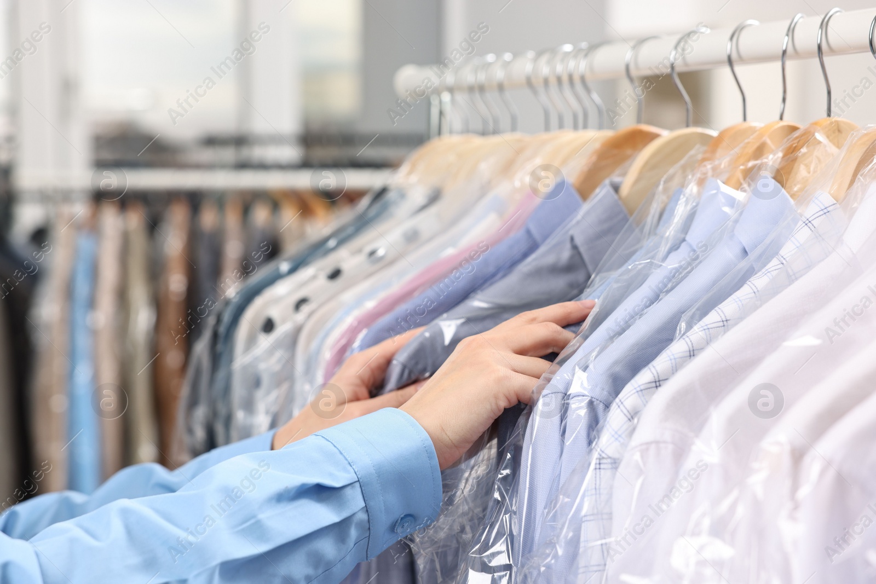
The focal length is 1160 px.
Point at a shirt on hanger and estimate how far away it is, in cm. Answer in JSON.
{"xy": [562, 380], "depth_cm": 99.9}
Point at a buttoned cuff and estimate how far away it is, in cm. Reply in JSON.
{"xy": [391, 473], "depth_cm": 103.9}
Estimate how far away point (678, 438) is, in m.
0.91
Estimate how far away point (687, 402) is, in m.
0.92
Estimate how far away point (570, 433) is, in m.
0.98
